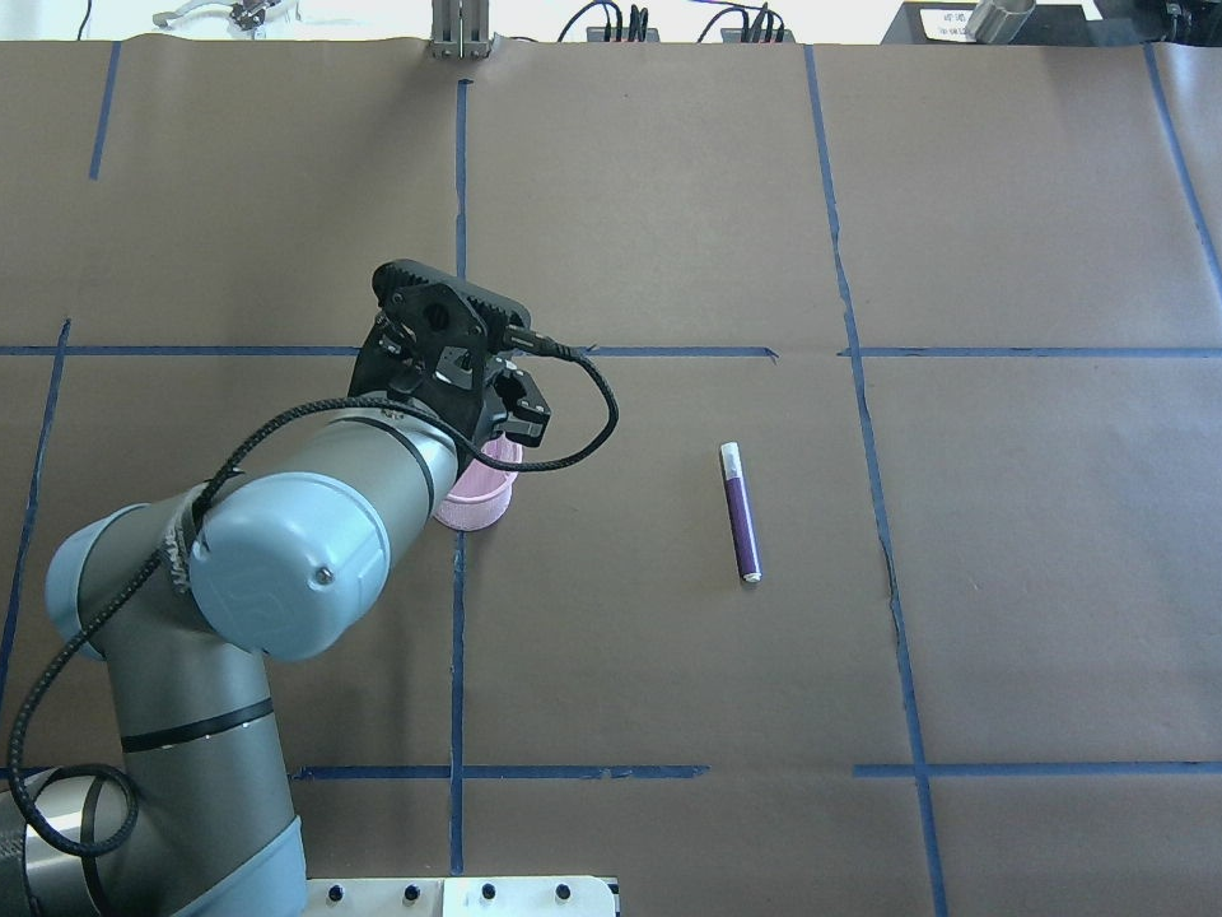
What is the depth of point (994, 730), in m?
0.775
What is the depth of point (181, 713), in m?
0.422
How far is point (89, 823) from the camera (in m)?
0.421
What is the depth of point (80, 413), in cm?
86.8
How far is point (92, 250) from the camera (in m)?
0.934
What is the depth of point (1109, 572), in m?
0.823
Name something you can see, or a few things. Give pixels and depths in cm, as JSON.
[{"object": "black power strip", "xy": [612, 29], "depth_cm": 113.3}, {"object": "small metal cup", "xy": [997, 22], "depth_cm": 107.7}, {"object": "aluminium frame post", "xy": [460, 28], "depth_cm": 99.3}]
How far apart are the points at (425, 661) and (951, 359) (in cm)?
60.3
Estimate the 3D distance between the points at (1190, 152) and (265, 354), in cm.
104.1
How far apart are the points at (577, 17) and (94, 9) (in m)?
0.646
